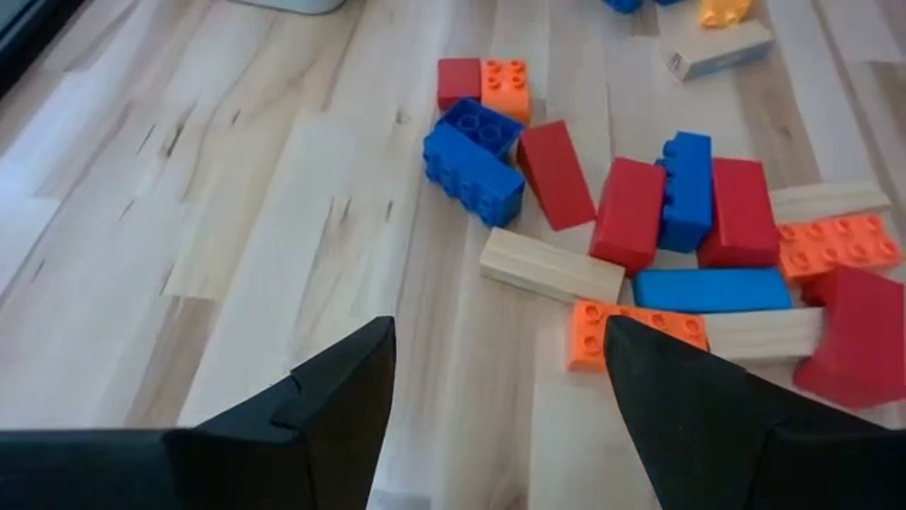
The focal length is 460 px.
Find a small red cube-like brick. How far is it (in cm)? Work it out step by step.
Location: (624, 238)
Opposite edges: (599, 211), (658, 224)
Size in the image = √((658 - 599)² + (224 - 211)²) = 60 px
Actual size ≈ 3.1 cm
Depth = focal length · actual size / size in the image = 460 · 3.1 / 60 = 23.8 cm
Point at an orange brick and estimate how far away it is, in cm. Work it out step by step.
Location: (504, 75)
Opposite edges: (482, 92), (528, 92)
Size in the image = 528 - 482 = 46 px
Actual size ≈ 3.1 cm
Depth = focal length · actual size / size in the image = 460 · 3.1 / 46 = 31.0 cm
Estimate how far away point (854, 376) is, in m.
0.202
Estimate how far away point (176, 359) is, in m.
0.242
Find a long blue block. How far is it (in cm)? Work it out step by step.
Location: (690, 291)
Opposite edges: (634, 291), (786, 289)
Size in the image = √((786 - 634)² + (291 - 289)²) = 152 px
Actual size ≈ 7.8 cm
Depth = focal length · actual size / size in the image = 460 · 7.8 / 152 = 23.6 cm
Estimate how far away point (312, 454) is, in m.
0.061
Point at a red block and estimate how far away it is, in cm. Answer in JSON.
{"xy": [741, 245], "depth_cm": 23.5}
